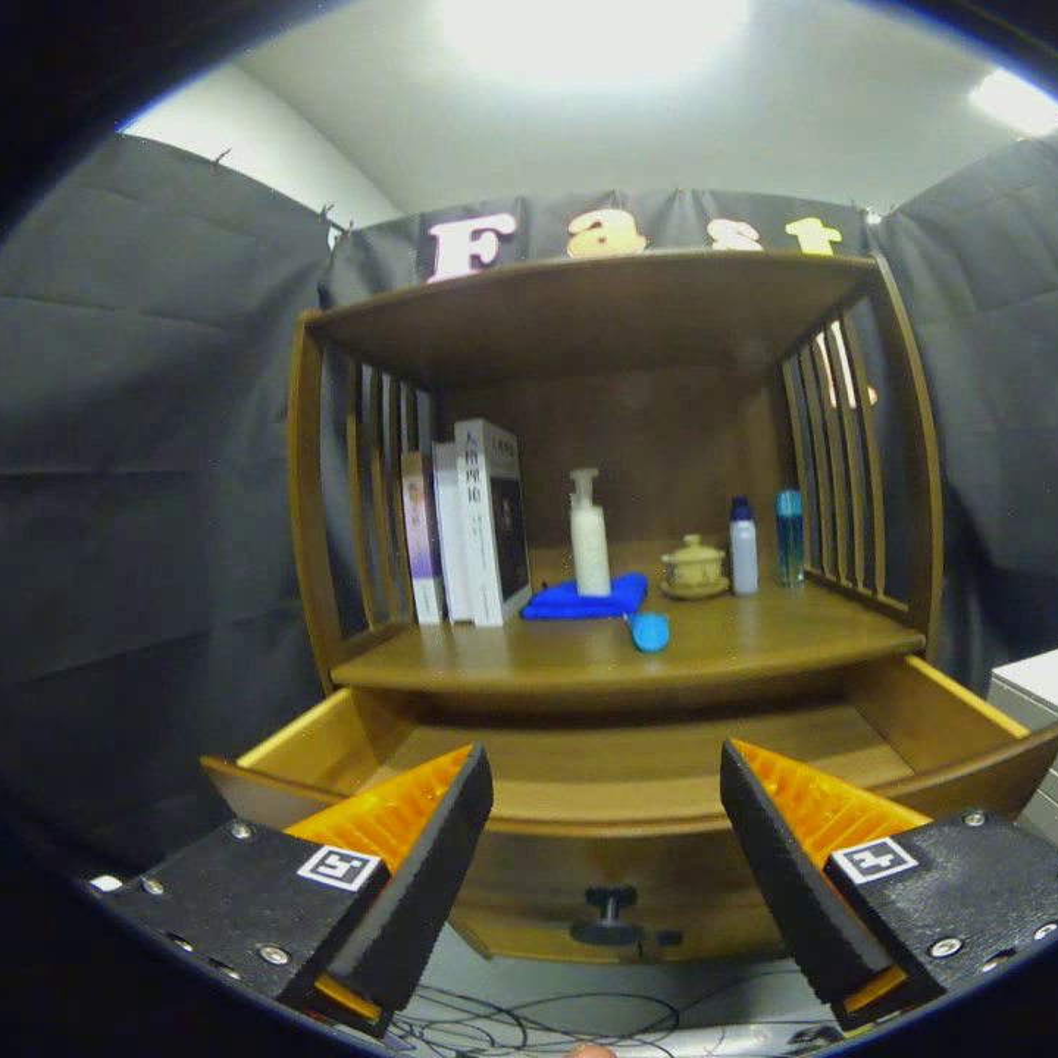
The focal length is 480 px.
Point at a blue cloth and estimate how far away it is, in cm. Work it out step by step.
Pixel: (556, 604)
Edges: (524, 607), (645, 592)
Size in the image = sqrt((645 - 524)^2 + (607 - 592)^2) = 122 px
Actual size: about 14.7 cm
Depth = focal length * actual size / size in the image = 480 * 14.7 / 122 = 57.8 cm
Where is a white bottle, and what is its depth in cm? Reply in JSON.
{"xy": [588, 516], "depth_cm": 59.1}
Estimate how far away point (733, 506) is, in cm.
57.5
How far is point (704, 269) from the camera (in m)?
0.334
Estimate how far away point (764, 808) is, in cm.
9.7
